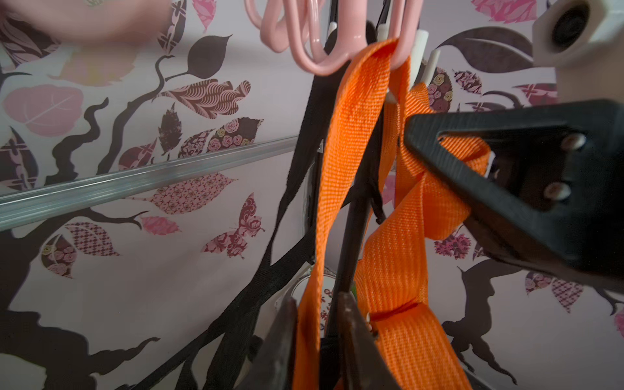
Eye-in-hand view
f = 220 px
### how much do we shift the wrist sideways to center the fingers on the orange bag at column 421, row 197
Report lengths in centimeters. Format: JSON Use signs: + is right.
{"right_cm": 5.6}

### How deep is the orange bag relative to the fingertips, in the gripper's pointing direction (centimeters)? Format: JSON
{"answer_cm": 3.7}

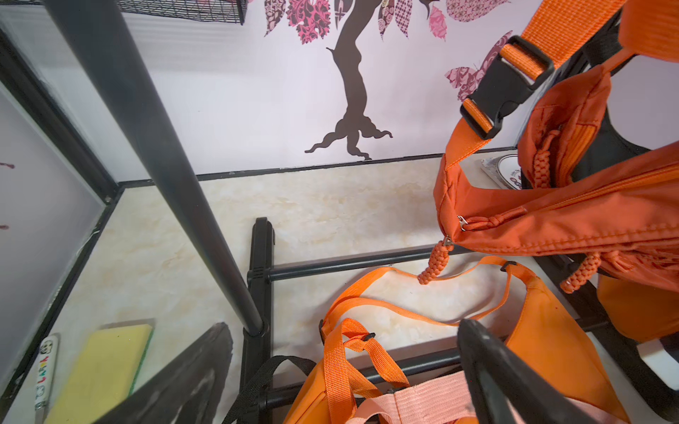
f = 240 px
### how much do we shift the wrist sideways to center the fingers on the strap at column 248, row 395
Report lengths in centimeters. Format: JSON Count right as positive.
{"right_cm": -11.0}

### How deep is the strap at column 248, row 395 relative to the fingertips, in the gripper's pointing direction (centimeters)? Format: JSON
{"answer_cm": 9.2}

